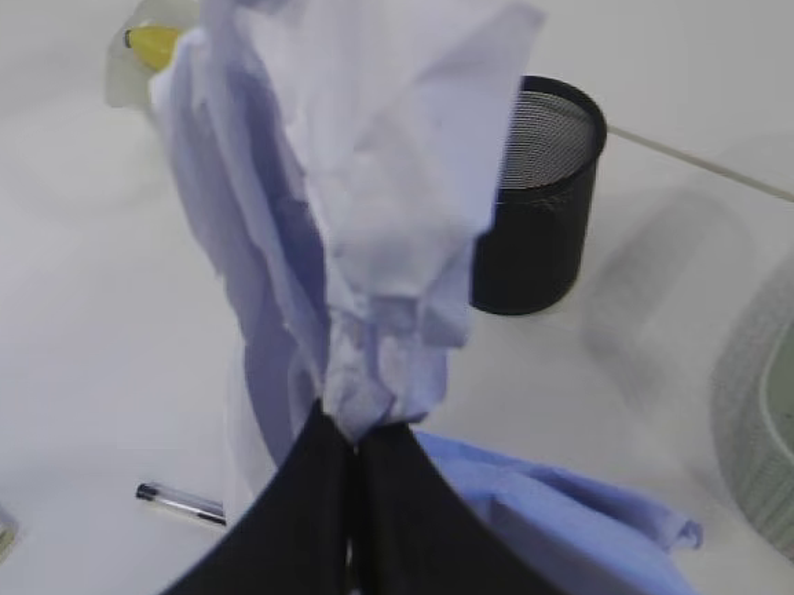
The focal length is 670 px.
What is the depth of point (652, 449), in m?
0.324
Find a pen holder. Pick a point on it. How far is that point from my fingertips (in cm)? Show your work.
Where the fingertips would meet: pixel (349, 418), depth ≈ 12.1 cm
Pen holder: pixel (526, 266), depth ≈ 34.8 cm
Ahead = object depth - fingertip depth = 34.8 - 12.1 = 22.7 cm
Right of the fingertips ≈ 8.9 cm
Down from the fingertips ≈ -3.0 cm
Straight-line distance = sqrt(ahead^2 + right^2 + down^2) = sqrt(22.7^2 + 8.9^2 + (-3.0)^2) = 24.6 cm
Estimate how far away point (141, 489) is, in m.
0.353
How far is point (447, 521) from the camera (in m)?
0.079
